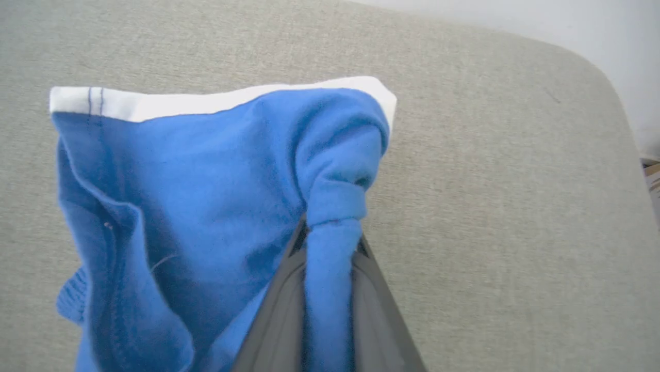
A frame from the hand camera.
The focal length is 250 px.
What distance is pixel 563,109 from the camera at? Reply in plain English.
From the viewpoint of this photo, pixel 563,109 is 24.0 centimetres away.
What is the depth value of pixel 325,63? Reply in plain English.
The estimated depth of pixel 325,63 from the camera is 22.1 centimetres.
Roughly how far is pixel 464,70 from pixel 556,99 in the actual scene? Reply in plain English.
From pixel 464,70 to pixel 556,99 it is 9.9 centimetres.
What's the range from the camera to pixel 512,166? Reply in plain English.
Pixel 512,166 is at a depth of 20.5 centimetres.
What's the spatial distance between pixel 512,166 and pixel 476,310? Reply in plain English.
distance from pixel 512,166 to pixel 476,310 is roughly 11.8 centimetres
